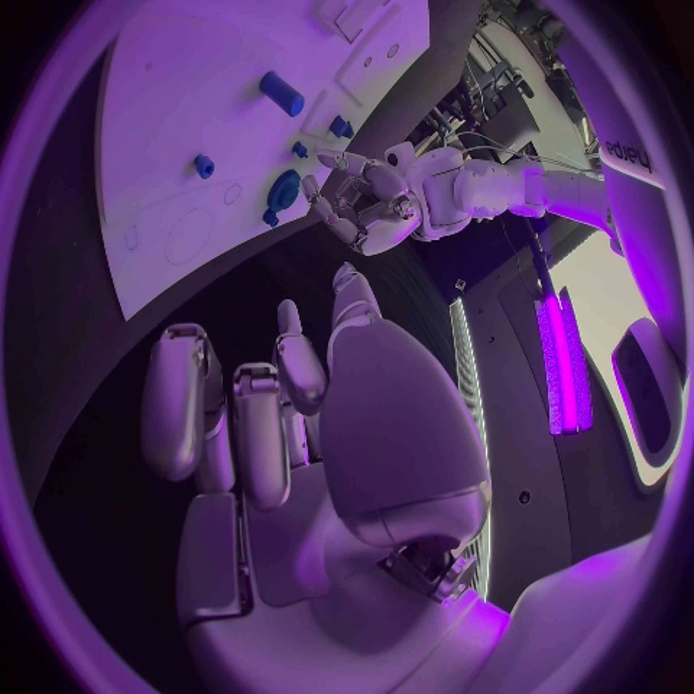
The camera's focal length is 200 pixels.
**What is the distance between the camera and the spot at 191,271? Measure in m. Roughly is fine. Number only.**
0.21

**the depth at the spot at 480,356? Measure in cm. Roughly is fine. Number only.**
214

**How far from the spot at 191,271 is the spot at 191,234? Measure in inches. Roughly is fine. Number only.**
2

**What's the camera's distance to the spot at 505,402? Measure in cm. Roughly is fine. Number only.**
160

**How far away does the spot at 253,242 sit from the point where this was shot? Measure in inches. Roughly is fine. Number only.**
13

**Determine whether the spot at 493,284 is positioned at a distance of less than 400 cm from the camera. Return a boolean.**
True

